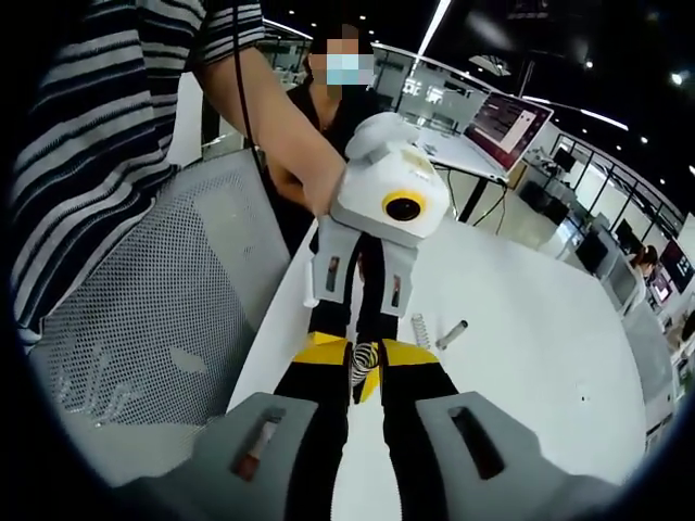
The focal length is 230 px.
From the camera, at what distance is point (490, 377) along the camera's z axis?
25.1cm

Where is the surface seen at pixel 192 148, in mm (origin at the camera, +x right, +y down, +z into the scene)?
(-1828, -1125, 1893)

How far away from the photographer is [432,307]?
333 millimetres

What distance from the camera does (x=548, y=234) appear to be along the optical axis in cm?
281.8

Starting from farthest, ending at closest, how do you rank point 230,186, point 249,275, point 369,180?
point 249,275 > point 230,186 > point 369,180

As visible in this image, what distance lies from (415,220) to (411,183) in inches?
1.06

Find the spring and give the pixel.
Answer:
(362, 359)

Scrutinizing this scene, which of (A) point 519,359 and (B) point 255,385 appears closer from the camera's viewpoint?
(B) point 255,385

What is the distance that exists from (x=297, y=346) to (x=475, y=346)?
0.825 ft

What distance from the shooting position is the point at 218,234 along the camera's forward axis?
0.206 m

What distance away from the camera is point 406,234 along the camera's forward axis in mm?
159

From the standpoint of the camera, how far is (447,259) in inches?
17.27

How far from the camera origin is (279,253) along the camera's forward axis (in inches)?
12.35

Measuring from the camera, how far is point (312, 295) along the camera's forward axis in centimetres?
14.8

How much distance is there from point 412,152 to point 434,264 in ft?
1.046

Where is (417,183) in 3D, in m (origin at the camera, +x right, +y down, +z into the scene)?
(0.034, -0.037, 0.125)

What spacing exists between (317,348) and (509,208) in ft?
12.546

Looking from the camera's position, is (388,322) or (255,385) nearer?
(388,322)
